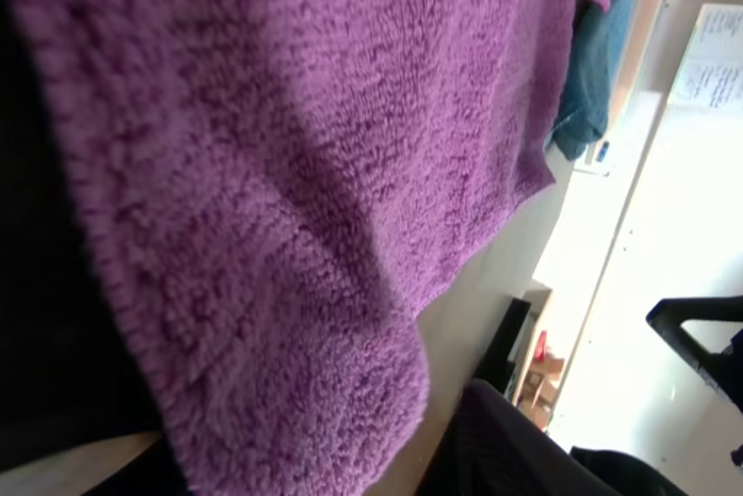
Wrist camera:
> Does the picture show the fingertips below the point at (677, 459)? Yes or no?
No
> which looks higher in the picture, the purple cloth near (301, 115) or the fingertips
The purple cloth near (301, 115)
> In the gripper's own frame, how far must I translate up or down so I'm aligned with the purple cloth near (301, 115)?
Up: 2.1 in
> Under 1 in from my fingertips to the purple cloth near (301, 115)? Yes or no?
No
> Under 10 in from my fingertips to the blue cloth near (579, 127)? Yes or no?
No
